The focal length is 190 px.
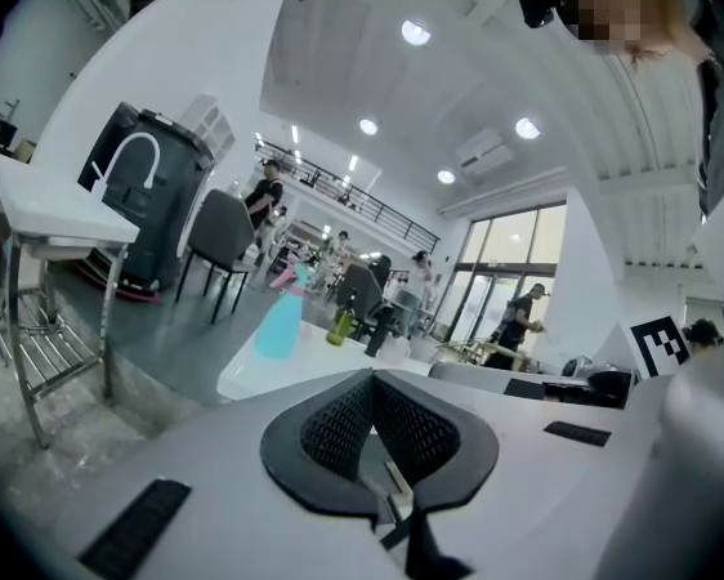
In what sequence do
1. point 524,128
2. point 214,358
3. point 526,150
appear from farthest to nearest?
point 526,150 > point 524,128 > point 214,358

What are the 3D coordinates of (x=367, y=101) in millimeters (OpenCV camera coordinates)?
(110, -4487, 3432)

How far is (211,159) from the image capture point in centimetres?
91.9

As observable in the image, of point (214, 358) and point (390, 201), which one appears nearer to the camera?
point (214, 358)

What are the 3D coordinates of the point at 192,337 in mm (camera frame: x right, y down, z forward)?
(-947, 280, 891)

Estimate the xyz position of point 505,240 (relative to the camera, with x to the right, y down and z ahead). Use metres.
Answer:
(3.789, -1.256, 4.304)

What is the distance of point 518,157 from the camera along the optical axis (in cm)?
313.0

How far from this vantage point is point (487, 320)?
4175 millimetres

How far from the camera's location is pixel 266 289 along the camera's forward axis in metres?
2.679

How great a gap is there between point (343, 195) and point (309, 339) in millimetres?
5784

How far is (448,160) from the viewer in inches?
169.92

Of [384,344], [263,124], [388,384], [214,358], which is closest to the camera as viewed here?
[388,384]

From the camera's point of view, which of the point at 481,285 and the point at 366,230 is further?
the point at 366,230

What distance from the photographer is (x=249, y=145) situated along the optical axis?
272.9 centimetres

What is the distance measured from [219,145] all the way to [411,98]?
3.929m

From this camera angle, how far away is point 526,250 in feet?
11.920

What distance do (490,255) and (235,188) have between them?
6305mm

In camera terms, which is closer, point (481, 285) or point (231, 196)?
point (231, 196)

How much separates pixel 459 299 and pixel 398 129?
4922 mm

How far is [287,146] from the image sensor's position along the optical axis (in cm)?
471.3

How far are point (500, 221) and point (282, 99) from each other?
710.1 centimetres

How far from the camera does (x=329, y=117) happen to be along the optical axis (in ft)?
13.628

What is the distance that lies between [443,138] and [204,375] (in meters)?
5.774
